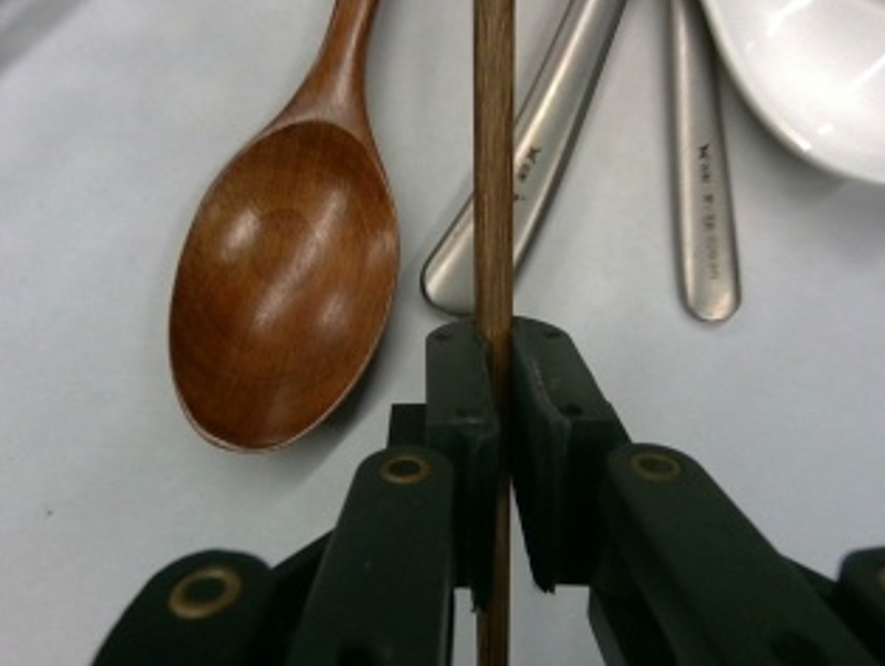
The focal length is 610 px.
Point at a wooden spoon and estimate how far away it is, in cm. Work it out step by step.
Pixel: (283, 277)
Edge pixels: (207, 194), (395, 241)
Apparent span = √((395 − 207)² + (241 − 194)²) = 194 px
Physical span ≈ 3.8 cm
Depth = focal length × physical span / apparent span = 610 × 3.8 / 194 = 11.9 cm
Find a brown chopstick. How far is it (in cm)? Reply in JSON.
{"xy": [494, 159], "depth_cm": 9.0}
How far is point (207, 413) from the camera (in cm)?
11.0
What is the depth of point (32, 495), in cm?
12.3
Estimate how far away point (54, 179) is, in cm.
13.0
